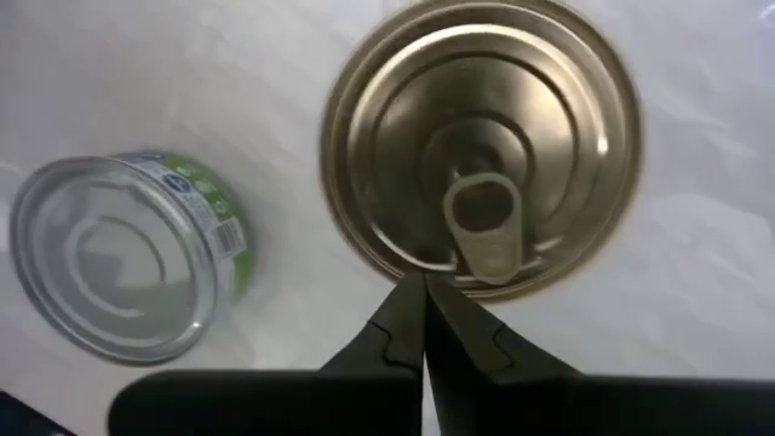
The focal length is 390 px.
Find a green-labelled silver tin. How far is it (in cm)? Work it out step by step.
Pixel: (127, 256)
Opposite edges: (17, 270), (247, 249)
Size in the image = √((247 - 17)² + (270 - 249)²) = 231 px
Actual size ≈ 8.9 cm
Distance from the camera = focal length · actual size / size in the image = 390 · 8.9 / 231 = 15.0 cm
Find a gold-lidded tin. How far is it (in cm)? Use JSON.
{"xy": [484, 145], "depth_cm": 10.8}
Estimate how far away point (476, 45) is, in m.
0.099
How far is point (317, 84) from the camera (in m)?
0.149
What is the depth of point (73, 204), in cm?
14.5
